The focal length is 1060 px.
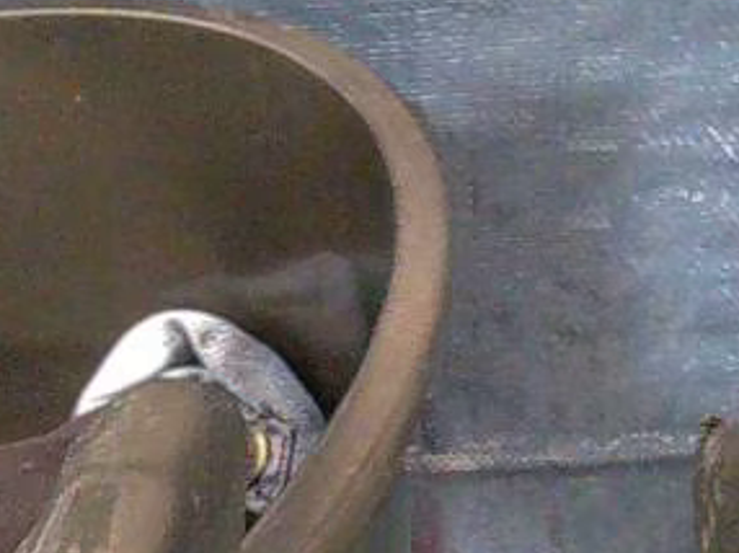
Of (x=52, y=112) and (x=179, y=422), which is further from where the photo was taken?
(x=52, y=112)

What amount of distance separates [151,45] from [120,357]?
84 mm

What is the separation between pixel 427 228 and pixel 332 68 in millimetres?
58

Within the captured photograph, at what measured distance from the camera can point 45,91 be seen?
0.283m

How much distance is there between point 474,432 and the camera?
0.380 meters

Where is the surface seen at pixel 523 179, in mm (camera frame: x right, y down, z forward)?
(48, -30, 320)

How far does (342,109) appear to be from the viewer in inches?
8.51

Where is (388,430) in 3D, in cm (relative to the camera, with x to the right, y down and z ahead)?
(0.3, 2.1, 13.8)

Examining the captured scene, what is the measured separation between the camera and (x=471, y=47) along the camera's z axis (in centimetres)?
29.4

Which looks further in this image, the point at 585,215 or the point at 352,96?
the point at 585,215

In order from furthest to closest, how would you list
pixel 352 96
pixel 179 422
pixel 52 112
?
pixel 52 112 > pixel 352 96 > pixel 179 422

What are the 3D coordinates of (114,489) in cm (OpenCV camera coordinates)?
(-1.8, 1.5, 7.2)

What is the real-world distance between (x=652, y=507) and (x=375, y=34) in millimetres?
220

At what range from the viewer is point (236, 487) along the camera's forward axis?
0.092 meters

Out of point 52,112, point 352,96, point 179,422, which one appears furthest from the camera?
point 52,112

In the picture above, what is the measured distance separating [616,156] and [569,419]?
10.7 centimetres

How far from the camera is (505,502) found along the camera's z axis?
0.401 meters

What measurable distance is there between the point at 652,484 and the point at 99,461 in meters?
0.349

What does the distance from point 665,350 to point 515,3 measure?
13.7cm

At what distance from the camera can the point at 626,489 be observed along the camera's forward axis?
1.296ft

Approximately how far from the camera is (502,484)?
0.395m

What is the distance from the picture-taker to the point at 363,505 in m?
0.129
